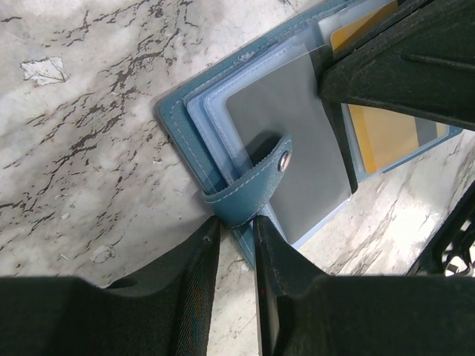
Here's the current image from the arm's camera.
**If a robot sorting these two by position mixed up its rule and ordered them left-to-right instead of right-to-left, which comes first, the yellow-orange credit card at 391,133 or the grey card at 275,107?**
the grey card

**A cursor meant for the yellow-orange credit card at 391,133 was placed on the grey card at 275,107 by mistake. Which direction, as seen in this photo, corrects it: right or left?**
right

